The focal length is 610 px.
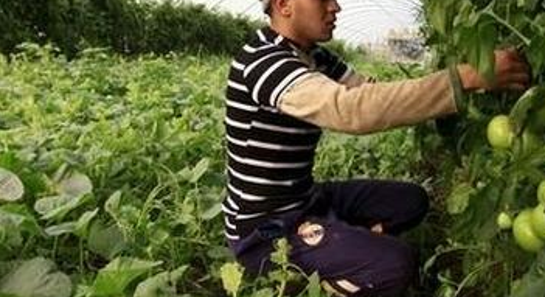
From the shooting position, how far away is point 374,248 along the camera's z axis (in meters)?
1.84

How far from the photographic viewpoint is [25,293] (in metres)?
1.55

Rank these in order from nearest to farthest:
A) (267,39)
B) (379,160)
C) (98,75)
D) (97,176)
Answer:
(267,39), (97,176), (379,160), (98,75)

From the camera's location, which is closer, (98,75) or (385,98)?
(385,98)

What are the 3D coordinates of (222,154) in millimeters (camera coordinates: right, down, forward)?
(-246, 27, 3189)

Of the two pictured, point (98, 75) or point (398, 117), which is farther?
point (98, 75)

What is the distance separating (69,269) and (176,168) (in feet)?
3.23

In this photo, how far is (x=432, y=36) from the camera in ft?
8.12

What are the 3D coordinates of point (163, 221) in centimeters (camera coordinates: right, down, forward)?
(-37, 25, 220)

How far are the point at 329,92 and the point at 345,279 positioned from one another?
56 centimetres

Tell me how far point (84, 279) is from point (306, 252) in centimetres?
63

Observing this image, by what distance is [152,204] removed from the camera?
225cm

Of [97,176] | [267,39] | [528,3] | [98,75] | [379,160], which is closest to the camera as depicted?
[528,3]

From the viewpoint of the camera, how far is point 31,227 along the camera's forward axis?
1.85 metres

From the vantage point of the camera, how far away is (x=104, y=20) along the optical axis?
35.3 feet

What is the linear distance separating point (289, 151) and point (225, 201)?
1.19 feet

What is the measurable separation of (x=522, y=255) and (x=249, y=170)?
0.93 metres

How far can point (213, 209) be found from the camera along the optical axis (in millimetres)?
2328

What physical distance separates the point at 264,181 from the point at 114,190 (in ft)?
2.57

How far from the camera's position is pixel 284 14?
2062 millimetres

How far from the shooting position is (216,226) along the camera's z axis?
238 centimetres

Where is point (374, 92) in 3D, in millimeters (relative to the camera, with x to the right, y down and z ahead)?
(287, -156, 1668)
